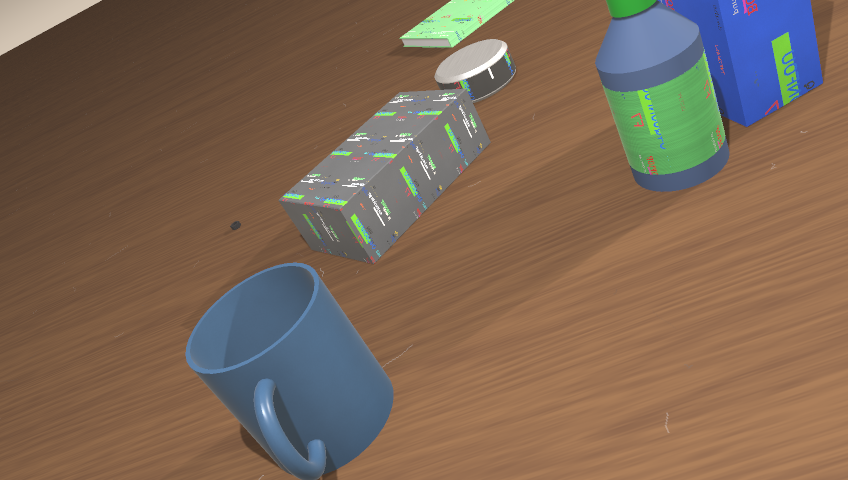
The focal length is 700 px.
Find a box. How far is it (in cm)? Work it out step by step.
Pixel: (386, 174)
Edges: (310, 245), (471, 102)
Span in pixels = √((471 - 310)² + (245 - 102)²) = 215 px
Actual span ≈ 19.4 cm
Depth = focal length × actual span / span in pixels = 700 × 19.4 / 215 = 63.2 cm
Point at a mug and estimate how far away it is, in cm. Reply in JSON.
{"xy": [295, 371], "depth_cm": 38.3}
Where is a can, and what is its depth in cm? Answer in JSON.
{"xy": [477, 69], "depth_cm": 72.6}
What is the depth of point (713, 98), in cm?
46.1
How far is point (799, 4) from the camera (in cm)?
47.2
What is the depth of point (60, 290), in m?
0.85
